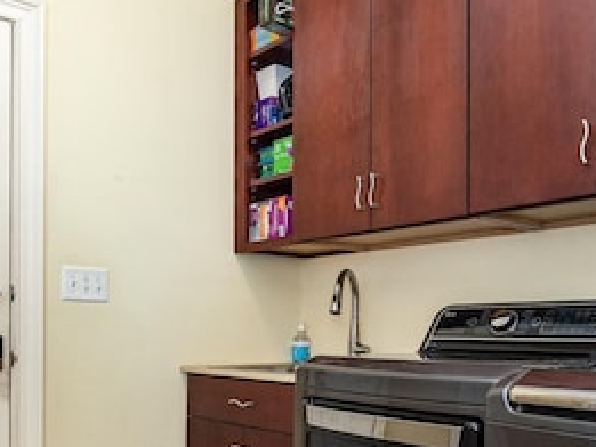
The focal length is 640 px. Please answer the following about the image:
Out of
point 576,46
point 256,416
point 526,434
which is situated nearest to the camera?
point 526,434

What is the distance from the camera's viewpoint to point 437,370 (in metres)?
1.38

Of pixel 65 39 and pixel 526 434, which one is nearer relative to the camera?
pixel 526 434

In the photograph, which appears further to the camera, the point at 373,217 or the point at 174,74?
the point at 174,74

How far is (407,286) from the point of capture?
2438 mm

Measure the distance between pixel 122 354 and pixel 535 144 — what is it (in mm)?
1567

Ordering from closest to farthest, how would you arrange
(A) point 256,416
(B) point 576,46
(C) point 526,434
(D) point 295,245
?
(C) point 526,434
(B) point 576,46
(A) point 256,416
(D) point 295,245

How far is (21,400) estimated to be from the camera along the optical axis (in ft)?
6.76

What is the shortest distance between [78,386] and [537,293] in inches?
62.7

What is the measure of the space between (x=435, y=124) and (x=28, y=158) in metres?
1.32

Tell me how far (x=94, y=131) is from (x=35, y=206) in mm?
373

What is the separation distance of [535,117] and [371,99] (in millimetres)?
604

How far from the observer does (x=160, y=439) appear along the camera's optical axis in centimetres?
238

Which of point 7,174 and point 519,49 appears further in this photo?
point 7,174

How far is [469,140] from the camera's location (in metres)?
1.88

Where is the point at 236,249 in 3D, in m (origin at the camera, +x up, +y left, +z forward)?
(-0.12, 0.26, 2.72)

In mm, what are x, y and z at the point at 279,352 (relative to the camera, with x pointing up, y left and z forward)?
(-583, 81, 2799)

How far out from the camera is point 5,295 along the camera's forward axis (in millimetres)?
2098

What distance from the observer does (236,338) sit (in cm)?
266

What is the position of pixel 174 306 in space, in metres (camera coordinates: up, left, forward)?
(-0.34, 0.48, 2.50)

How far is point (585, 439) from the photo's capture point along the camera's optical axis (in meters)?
1.06

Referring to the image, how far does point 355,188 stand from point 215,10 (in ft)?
3.62

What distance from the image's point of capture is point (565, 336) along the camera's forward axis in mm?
1710
